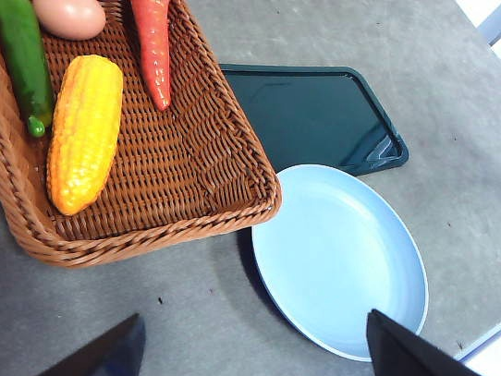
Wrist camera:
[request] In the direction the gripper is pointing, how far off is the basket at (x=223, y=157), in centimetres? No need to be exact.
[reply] 26 cm
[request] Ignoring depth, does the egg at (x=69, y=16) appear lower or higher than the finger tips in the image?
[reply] higher
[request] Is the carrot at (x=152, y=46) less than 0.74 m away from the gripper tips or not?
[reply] yes
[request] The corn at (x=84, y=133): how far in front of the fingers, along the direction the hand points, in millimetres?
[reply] 194 mm
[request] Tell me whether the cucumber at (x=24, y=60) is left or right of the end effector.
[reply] left
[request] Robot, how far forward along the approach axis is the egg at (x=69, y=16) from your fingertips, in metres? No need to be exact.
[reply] 0.29 m
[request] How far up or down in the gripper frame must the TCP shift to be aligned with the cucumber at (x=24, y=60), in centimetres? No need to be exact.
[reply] 7 cm up
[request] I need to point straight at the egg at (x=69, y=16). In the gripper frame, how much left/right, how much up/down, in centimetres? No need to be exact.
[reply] 16 cm left and 11 cm up
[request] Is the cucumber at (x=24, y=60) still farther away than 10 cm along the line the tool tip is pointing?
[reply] yes
